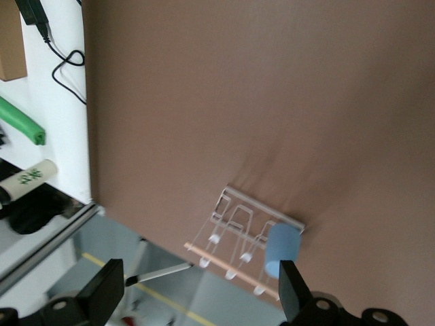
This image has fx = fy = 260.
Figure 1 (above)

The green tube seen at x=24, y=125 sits 84.6 cm from the camera.
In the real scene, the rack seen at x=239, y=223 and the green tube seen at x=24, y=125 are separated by 75.8 cm, point to point.
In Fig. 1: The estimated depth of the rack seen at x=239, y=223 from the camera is 74.8 cm.
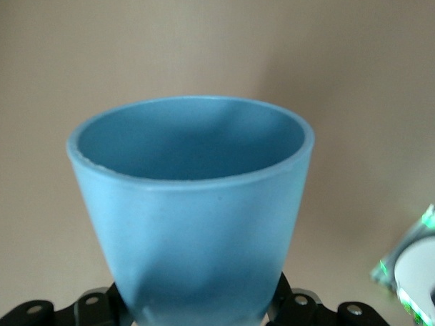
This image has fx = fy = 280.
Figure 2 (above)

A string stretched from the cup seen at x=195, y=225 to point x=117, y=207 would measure 2.1 cm.
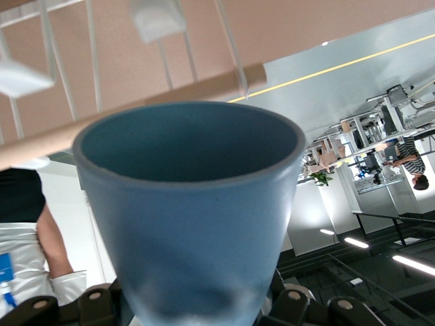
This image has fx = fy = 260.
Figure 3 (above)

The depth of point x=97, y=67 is 35.9 cm.
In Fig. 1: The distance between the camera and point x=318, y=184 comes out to 59.4 cm.
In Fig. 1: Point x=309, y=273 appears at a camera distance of 74.2 cm.
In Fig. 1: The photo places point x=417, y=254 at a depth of 58.6 cm.
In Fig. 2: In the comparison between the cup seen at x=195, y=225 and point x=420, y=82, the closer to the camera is the cup seen at x=195, y=225.
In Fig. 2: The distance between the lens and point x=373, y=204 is 51.7 cm.
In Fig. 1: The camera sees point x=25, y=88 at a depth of 80.3 cm.
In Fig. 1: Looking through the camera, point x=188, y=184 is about 74.8 cm away.
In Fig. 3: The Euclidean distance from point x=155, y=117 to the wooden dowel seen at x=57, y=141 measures 8.1 cm.
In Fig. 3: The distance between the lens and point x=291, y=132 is 9.7 cm.
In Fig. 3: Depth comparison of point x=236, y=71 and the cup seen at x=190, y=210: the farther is point x=236, y=71.
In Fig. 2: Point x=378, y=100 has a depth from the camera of 45.5 cm.
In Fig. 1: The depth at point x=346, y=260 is 66.9 cm.
